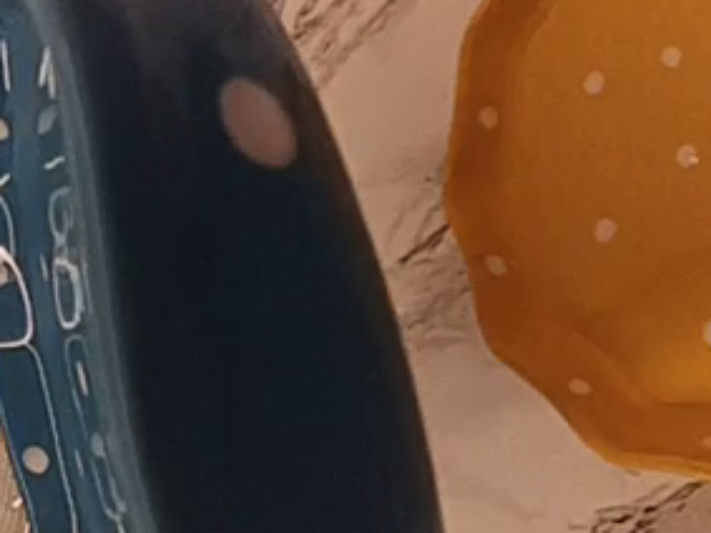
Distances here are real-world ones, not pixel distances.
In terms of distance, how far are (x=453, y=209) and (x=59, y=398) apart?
0.428 ft

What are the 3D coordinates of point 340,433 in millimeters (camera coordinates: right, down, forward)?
(-1, 13, 64)

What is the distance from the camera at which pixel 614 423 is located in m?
0.22

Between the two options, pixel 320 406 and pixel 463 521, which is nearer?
pixel 320 406

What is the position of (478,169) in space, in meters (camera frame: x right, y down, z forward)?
(0.039, -0.030, 0.269)

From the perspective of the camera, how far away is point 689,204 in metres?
0.22

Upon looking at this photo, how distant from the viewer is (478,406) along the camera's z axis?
276 mm

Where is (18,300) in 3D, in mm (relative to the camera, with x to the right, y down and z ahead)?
(-85, 9, 208)

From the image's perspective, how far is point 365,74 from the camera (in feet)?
1.13

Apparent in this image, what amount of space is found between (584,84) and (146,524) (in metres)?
0.23

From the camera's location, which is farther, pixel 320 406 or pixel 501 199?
pixel 501 199

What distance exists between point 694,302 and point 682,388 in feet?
0.07

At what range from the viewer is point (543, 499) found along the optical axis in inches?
9.91

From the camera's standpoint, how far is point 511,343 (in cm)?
24.7

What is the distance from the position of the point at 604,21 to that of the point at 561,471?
0.14 meters

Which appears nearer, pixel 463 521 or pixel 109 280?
pixel 109 280

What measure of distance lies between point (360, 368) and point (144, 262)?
19 mm

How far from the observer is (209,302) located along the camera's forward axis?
0.06 m

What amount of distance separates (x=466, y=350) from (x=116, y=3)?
0.23 meters

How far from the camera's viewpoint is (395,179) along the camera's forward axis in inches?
12.60

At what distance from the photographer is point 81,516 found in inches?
8.08
